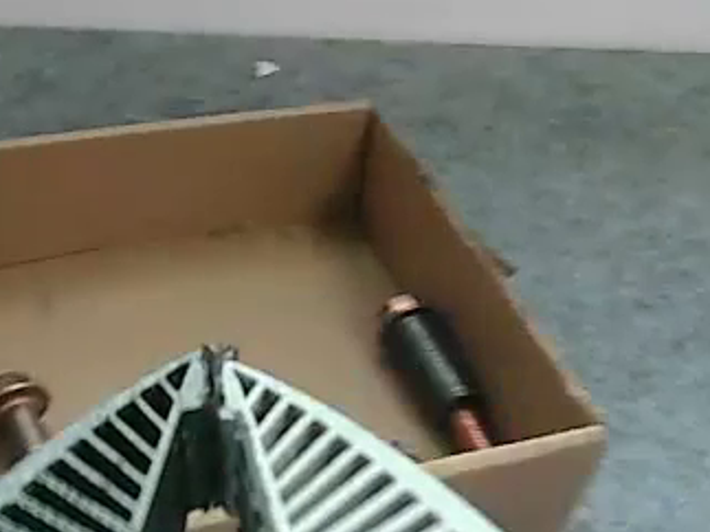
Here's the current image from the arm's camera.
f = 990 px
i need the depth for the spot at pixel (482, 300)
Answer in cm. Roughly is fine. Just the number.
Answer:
30
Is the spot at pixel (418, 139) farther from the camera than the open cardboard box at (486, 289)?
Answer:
Yes.
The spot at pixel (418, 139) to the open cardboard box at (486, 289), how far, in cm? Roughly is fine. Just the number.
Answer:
15
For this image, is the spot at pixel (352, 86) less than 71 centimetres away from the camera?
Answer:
Yes.
